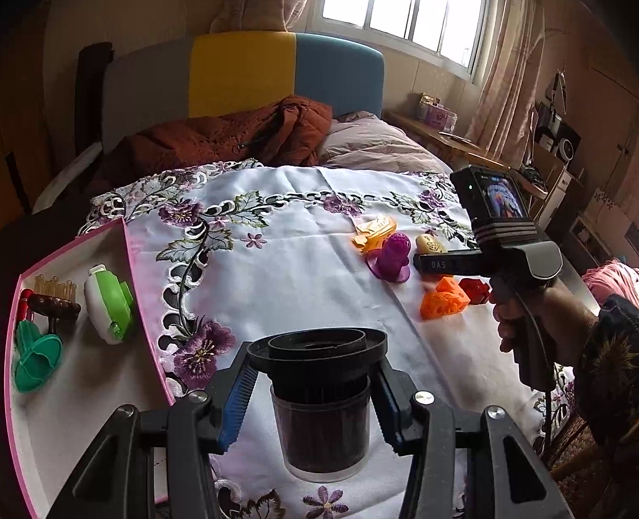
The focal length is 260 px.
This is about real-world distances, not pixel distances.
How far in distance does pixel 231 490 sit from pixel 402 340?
19.2 centimetres

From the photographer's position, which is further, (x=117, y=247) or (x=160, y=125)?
(x=160, y=125)

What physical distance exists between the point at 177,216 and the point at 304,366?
0.304 meters

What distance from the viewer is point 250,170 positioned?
42.5cm

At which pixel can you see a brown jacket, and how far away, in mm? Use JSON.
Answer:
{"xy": [232, 138], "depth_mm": 598}

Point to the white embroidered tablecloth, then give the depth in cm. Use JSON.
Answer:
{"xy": [298, 275], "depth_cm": 26.2}

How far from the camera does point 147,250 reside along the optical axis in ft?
0.827

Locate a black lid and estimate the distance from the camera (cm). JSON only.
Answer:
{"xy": [317, 365], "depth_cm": 8.4}

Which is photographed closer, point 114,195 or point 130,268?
point 130,268

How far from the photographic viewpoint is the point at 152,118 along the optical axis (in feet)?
2.232

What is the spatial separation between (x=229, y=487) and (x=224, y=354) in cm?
10.5

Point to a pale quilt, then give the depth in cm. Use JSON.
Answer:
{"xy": [378, 148], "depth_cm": 63.7}

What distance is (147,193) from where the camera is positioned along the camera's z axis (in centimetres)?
32.9

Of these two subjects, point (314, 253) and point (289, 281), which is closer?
point (289, 281)

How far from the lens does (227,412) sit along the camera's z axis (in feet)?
0.221

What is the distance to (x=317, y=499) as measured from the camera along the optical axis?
0.364ft

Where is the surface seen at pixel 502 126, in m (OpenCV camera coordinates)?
(1.178, -0.881, 1.176)

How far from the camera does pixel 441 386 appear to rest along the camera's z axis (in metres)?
0.188

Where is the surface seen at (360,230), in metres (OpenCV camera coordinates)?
(0.050, -0.036, 0.311)

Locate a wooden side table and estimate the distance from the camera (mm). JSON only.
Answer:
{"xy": [461, 144], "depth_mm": 978}

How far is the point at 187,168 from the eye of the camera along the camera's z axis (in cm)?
38.0

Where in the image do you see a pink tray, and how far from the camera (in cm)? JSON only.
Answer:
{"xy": [111, 384], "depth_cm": 13.8}

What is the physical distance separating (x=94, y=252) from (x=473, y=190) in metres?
0.421
